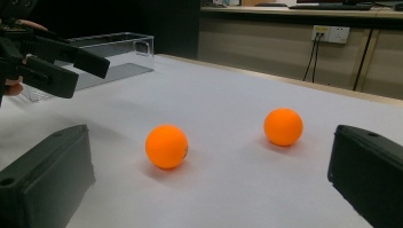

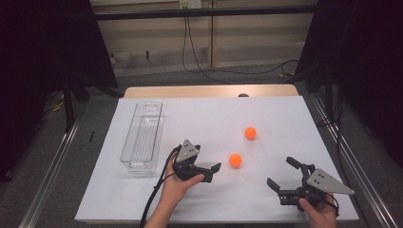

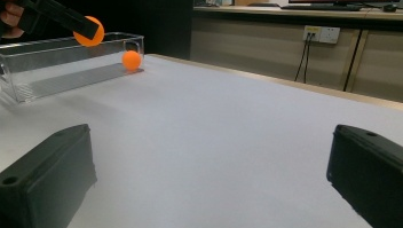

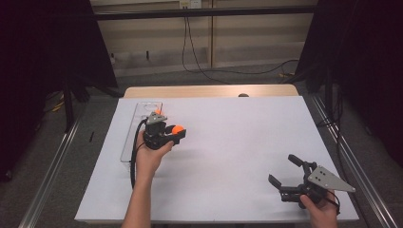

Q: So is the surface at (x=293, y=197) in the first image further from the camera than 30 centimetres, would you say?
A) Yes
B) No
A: B
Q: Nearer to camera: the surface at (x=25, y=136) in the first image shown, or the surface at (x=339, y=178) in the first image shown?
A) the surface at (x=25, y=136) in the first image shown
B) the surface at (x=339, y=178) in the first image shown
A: B
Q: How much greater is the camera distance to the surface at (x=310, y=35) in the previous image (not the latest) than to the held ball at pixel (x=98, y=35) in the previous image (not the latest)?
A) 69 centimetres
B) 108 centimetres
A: B
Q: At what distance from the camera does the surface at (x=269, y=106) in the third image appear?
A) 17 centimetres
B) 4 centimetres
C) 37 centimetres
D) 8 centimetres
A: C
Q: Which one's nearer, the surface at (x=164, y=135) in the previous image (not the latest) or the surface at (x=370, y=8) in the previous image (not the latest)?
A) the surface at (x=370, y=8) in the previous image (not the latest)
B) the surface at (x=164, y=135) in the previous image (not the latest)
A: B
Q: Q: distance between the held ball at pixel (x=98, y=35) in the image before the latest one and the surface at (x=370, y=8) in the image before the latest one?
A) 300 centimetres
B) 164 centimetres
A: B
